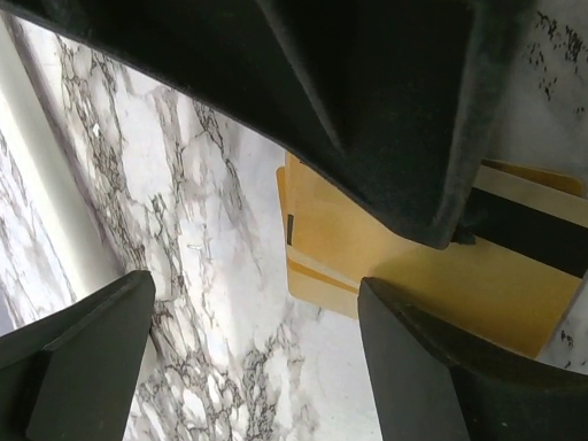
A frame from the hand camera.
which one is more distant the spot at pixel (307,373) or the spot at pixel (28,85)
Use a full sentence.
Given the spot at pixel (307,373) and the spot at pixel (28,85), the farther one from the lens is the spot at pixel (28,85).

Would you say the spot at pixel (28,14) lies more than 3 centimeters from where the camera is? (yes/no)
yes

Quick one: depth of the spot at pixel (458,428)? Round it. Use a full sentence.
Along the camera's viewing axis, the spot at pixel (458,428) is 7 centimeters out.

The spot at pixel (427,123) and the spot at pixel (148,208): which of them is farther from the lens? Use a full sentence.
Between the spot at pixel (427,123) and the spot at pixel (148,208), the greater distance from the camera belongs to the spot at pixel (148,208).

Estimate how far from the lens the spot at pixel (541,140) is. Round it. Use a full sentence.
Relative to the camera, the spot at pixel (541,140) sits at a depth of 11 centimeters.

